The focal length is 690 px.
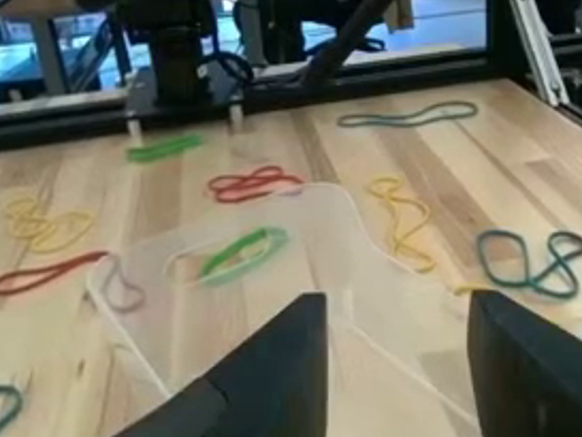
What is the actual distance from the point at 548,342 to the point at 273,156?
1.844 ft

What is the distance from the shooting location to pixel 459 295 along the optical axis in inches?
15.92

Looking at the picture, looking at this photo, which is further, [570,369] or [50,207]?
[50,207]

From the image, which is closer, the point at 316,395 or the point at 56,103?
the point at 316,395

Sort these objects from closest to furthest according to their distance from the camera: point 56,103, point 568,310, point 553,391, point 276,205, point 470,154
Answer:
point 553,391 < point 568,310 < point 276,205 < point 470,154 < point 56,103

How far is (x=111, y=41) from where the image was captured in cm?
299.4

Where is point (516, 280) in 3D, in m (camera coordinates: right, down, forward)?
(0.137, 0.037, 0.410)

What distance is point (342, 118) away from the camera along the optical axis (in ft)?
2.35

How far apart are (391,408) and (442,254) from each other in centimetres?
14.6

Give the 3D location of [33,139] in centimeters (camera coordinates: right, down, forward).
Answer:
(-27.2, -8.4, 75.2)

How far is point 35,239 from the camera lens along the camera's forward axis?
546 mm

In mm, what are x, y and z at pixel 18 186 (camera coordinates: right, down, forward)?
(-247, -30, 647)

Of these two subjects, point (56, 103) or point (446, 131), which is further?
point (56, 103)

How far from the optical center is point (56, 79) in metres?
2.20

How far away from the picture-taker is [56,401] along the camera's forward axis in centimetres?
36.9

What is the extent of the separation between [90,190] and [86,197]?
1.5 cm

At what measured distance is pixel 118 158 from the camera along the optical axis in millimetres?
687

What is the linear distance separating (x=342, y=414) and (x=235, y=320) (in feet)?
0.34

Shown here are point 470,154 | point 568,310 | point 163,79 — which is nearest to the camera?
point 568,310

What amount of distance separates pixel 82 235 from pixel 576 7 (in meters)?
2.31

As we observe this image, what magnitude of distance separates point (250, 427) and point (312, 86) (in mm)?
728

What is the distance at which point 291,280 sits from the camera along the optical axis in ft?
1.46

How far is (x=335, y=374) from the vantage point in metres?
0.36
